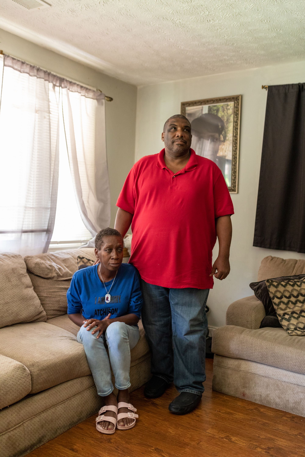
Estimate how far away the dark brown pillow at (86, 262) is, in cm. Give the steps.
Endpoints: (77, 261), (94, 261)
Real size ≈ 12.8 cm
Size in the image = 94 − 77 = 17 px
Focal length ≈ 390 px
Depth = focal length × real size / size in the image = 390 × 12.8 / 17 = 293.6 cm
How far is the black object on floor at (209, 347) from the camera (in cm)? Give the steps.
Endpoints: (209, 336), (209, 358)
Real size ≈ 17.1 cm
Size in the image = 358 − 336 = 22 px
Depth = focal length × real size / size in the image = 390 × 17.1 / 22 = 303.1 cm
